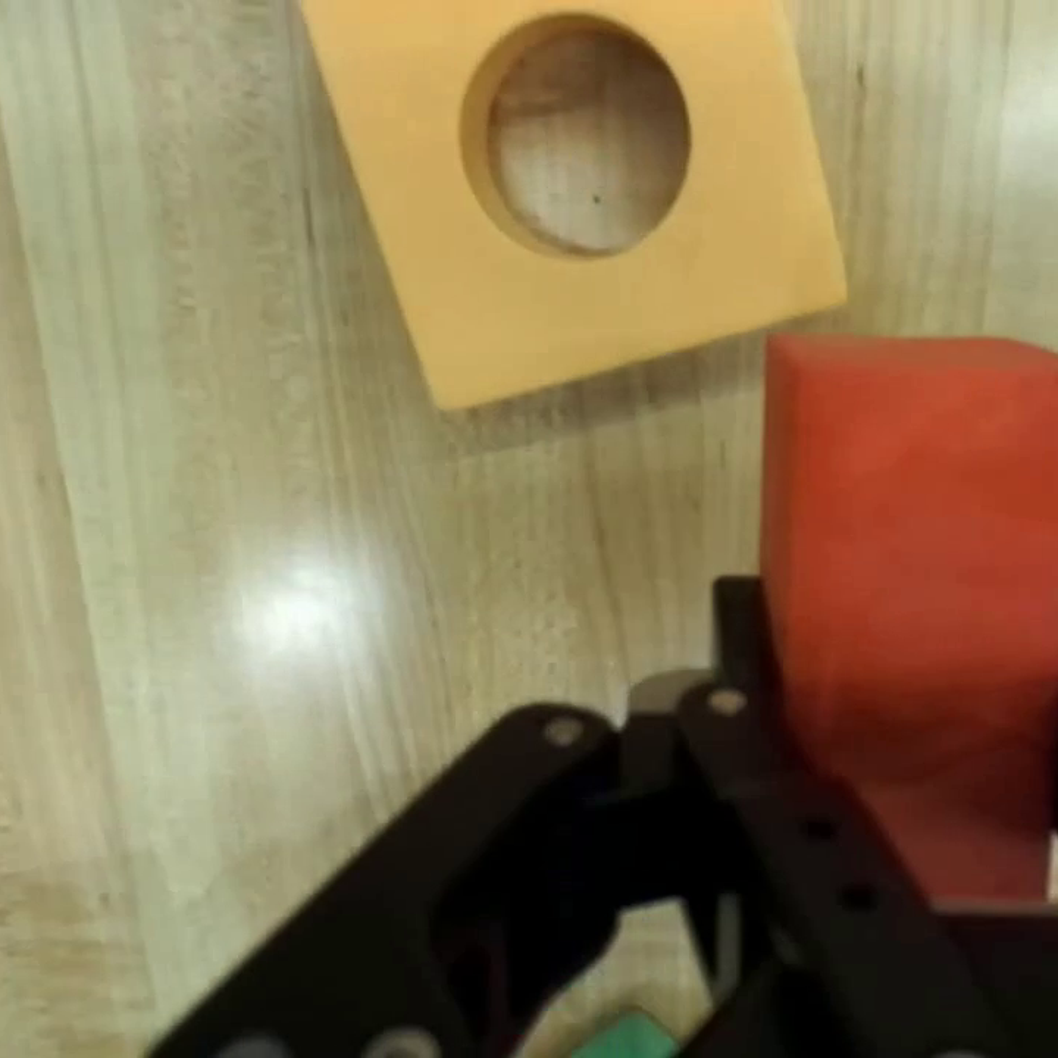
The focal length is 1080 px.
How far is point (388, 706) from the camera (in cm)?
23.5
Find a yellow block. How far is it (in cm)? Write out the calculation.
Location: (529, 313)
Opposite edges: (368, 208), (803, 91)
Size in the image = √((803 - 368)² + (208 - 91)²) = 450 px
Physical size ≈ 7.4 cm
Distance from the camera = focal length · physical size / size in the image = 1080 · 7.4 / 450 = 17.8 cm
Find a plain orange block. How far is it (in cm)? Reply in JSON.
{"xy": [927, 487], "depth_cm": 13.0}
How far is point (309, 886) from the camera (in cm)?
25.0
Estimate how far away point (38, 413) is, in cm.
21.6
